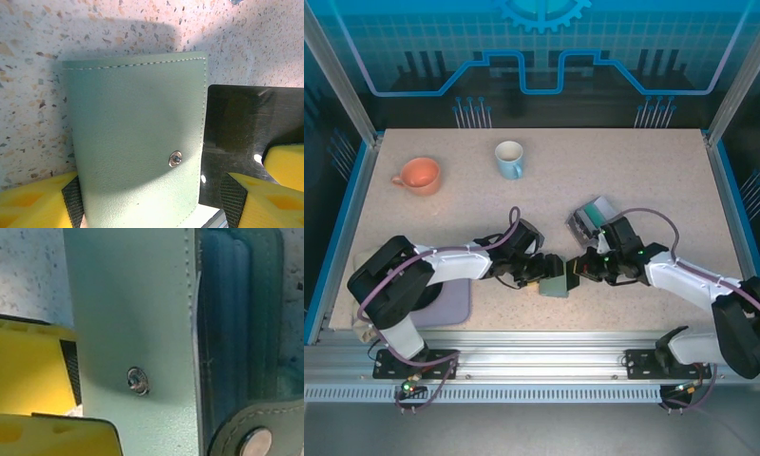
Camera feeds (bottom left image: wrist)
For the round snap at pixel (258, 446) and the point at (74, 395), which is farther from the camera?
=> The point at (74, 395)
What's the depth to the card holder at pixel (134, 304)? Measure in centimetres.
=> About 13.4 centimetres
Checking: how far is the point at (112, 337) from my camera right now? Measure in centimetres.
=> About 14.6 centimetres
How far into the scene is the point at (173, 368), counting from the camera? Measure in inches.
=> About 5.1 inches
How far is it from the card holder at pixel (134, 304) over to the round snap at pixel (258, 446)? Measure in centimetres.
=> About 5.3 centimetres
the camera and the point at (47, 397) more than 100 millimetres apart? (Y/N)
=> Y
